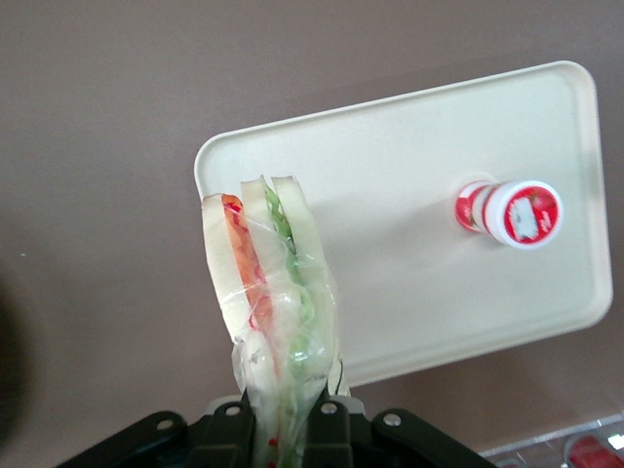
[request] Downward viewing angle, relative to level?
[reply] 81°.
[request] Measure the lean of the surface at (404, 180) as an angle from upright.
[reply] 89°.
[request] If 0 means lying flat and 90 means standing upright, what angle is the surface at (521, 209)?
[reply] 2°.
